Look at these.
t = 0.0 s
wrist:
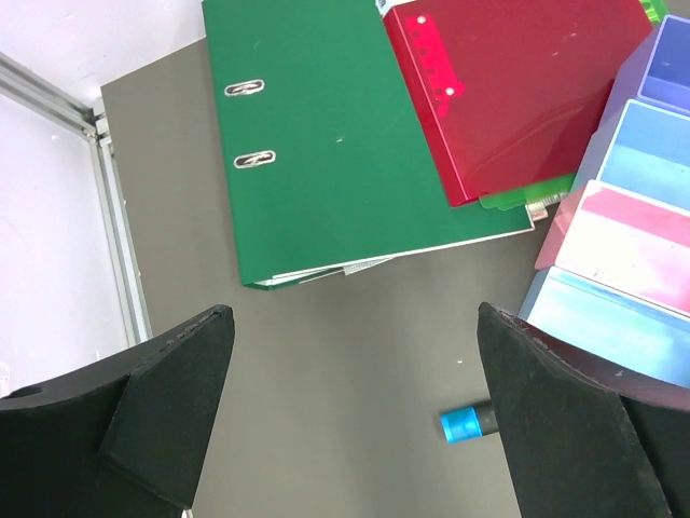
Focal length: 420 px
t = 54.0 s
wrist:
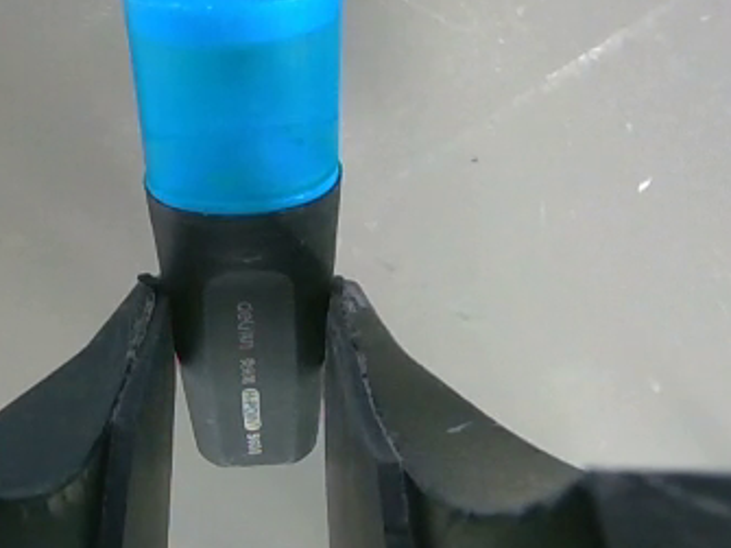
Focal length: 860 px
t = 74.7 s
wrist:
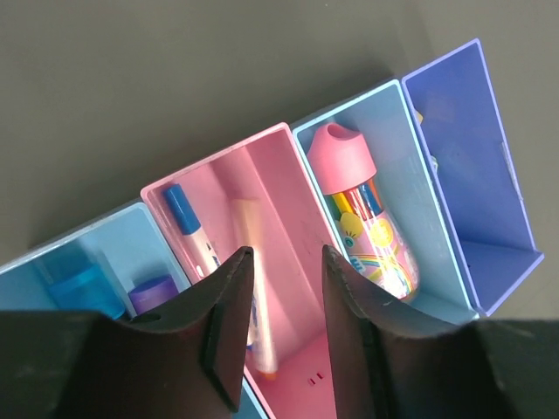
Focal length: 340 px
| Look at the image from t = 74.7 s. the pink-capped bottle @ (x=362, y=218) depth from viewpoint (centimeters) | 22.3 |
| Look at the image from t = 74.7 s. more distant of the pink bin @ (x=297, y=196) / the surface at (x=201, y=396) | pink bin @ (x=297, y=196) |
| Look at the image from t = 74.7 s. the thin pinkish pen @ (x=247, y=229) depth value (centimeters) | 23.2 |
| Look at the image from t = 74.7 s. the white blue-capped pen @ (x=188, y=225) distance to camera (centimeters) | 20.7 |
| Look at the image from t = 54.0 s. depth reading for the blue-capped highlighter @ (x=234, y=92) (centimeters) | 10.2 |
